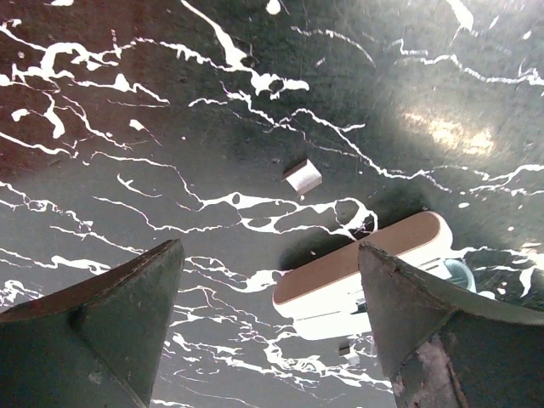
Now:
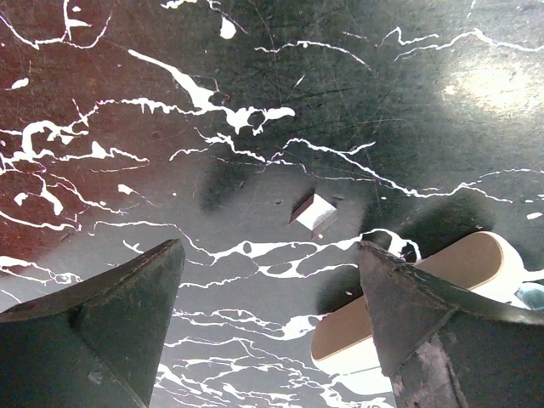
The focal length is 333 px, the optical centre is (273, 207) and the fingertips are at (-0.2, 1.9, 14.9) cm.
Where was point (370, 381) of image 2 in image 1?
[318, 327]
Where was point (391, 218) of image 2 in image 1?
[362, 190]
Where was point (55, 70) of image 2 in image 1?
[104, 0]
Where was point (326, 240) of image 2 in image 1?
[306, 201]
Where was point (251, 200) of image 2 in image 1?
[251, 155]
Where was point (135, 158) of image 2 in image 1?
[156, 98]
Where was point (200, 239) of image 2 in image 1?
[195, 184]
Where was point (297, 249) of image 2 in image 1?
[279, 206]
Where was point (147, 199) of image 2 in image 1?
[155, 138]
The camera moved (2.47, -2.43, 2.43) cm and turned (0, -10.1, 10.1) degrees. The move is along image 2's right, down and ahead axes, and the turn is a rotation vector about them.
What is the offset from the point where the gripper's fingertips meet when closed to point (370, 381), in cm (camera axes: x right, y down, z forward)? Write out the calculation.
Same point in image 1: (318, 327)
Lens distortion: small
With the camera's turn undone = (318, 327) rotated by (0, 10.1, -10.1) degrees = (401, 317)
Shift in y = 317 - 381 = -64 px
Pixels from centre = 317 - 207 = 110 px
Depth = (focal length · move down - pixels from centre · move ahead) / shift = (333 · (-2.43) - 110 · 2.43) / (-64) = (-809.19 - 267.3) / (-64) = -1076.49 / (-64) = 16.8 cm
Right of the camera ≈ 5.0 cm
Down from the camera ≈ 8.9 cm
From the fingertips = (right, down, depth) - fingertips = (5.0, 8.9, 16.8) - (-0.2, 1.9, 14.9) = (5.2, 7.0, 1.9) cm
Between the fingers? no
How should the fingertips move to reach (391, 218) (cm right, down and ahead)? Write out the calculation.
Same point in image 1: (362, 190)
Lens distortion: small
With the camera's turn undone = (362, 190) rotated by (0, 10.1, -10.1) degrees = (424, 167)
Shift in y = 167 - 218 = -51 px
Pixels from centre = 167 - 207 = -40 px
Depth = (focal length · move down - pixels from centre · move ahead) / shift = (333 · (-2.43) - (-40) · 2.43) / (-51) = (-809.19 - (-97.2)) / (-51) = -711.99 / (-51) = 14.0 cm
Right of the camera = (x - centre x) · depth / focal length = (391 - 273) · 14.0 / 333 = 5.0 cm
Down from the camera = (y - centre y) · depth / focal length = (218 - 207) · 14.0 / 333 = 0.5 cm
From the fingertips = (right, down, depth) - fingertips = (5.0, 0.5, 14.0) - (-0.2, 1.9, 14.9) = (5.2, -1.4, -0.9) cm
Between the fingers? no
